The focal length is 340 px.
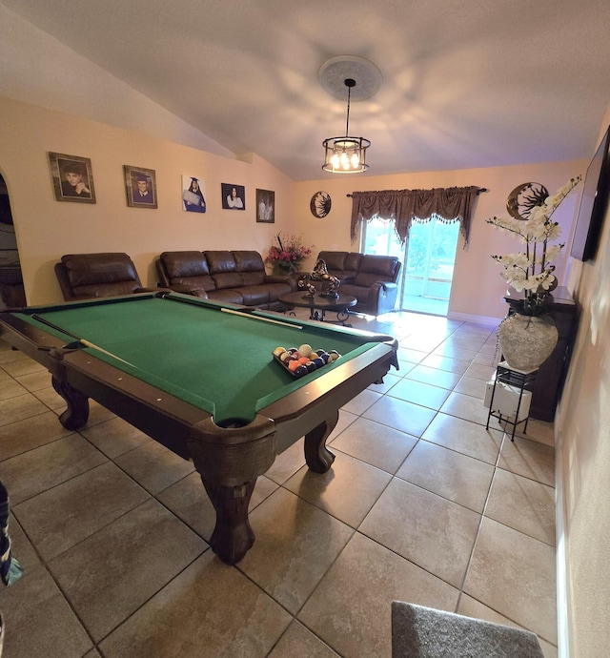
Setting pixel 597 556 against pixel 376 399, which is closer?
pixel 597 556

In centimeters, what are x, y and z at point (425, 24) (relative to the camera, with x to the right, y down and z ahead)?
(95, -240, 265)

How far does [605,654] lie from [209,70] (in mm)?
5056

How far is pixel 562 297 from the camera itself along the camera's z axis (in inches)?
117

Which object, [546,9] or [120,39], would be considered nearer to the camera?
[546,9]

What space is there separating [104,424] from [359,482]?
1.85 meters

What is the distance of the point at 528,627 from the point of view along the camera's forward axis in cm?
124

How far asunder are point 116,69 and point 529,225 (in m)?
4.92

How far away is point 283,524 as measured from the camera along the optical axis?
5.42 ft

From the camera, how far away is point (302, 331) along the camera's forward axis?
208 centimetres

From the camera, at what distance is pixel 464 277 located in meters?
5.68

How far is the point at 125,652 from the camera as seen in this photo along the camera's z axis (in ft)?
3.71

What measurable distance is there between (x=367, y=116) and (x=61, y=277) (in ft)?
13.8

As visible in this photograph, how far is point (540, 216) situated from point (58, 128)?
4863mm

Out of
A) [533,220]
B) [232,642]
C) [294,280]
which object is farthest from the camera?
[294,280]

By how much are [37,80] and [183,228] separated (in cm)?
222

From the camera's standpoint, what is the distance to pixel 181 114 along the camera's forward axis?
16.5 feet

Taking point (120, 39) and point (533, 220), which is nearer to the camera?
point (533, 220)

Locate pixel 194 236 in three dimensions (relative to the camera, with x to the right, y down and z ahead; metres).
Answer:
(-1.79, -1.50, 5.49)

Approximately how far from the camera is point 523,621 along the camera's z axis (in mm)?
1261

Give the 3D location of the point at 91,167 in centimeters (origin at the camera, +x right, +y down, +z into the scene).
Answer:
(-263, -199, 416)

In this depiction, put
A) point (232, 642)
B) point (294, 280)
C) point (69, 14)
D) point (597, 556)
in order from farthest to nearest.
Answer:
point (294, 280) > point (69, 14) > point (232, 642) > point (597, 556)

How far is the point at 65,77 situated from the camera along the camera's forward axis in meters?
3.95
